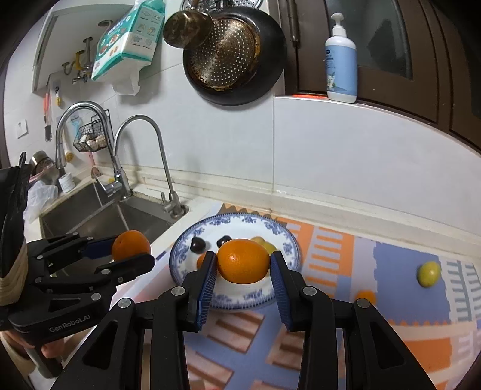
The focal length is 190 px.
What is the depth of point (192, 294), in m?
0.08
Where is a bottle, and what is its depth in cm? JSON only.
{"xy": [341, 68], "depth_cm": 21.6}
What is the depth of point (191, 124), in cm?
40.6
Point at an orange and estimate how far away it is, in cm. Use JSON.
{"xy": [243, 260], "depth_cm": 10.8}
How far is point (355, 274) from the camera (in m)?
0.25
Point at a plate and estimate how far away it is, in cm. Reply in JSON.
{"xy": [229, 295], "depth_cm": 23.3}
